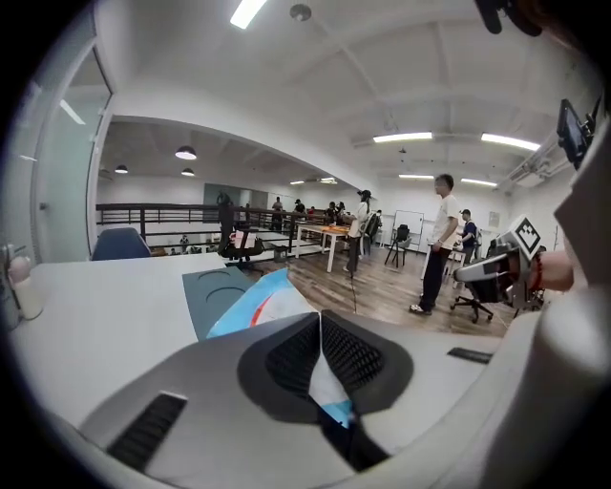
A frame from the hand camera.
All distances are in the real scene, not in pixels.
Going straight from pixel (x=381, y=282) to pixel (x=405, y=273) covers 0.991 m.
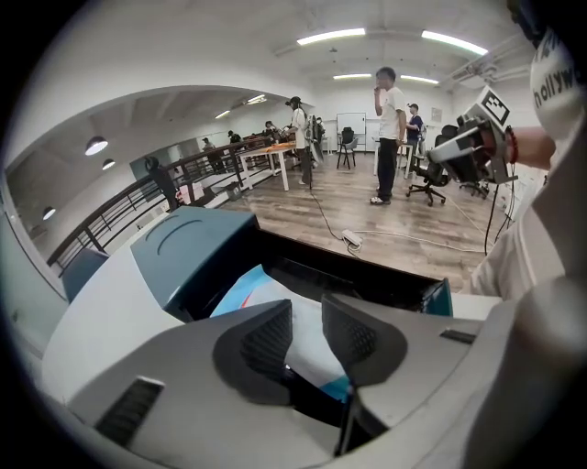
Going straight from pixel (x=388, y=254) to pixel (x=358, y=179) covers 1.942 m.
